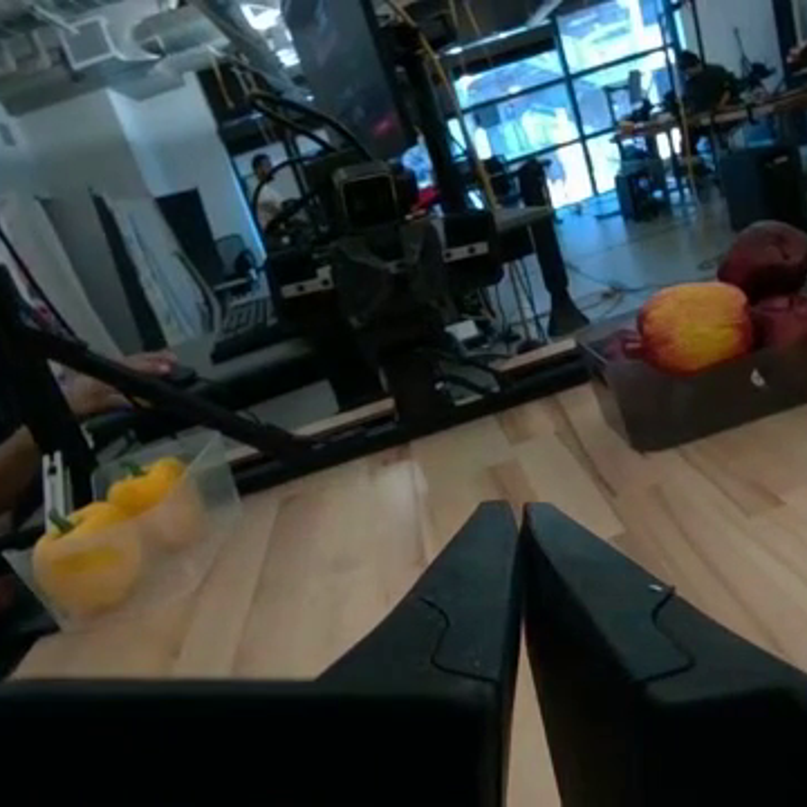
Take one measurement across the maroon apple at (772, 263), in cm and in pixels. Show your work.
Real size ≈ 6.2 cm
Endpoints: (736, 240), (803, 282)
Size in the image = √((803 - 736)² + (282 - 240)²) = 79 px
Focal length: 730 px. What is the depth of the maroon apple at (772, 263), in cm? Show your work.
Distance from the camera = focal length · real size / size in the image = 730 · 6.2 / 79 = 57.3 cm
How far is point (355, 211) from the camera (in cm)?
59.1
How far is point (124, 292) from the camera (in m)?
4.960
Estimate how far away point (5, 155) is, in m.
4.710
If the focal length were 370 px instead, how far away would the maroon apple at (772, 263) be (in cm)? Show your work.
Distance from the camera = focal length · real size / size in the image = 370 · 6.2 / 79 = 29.0 cm
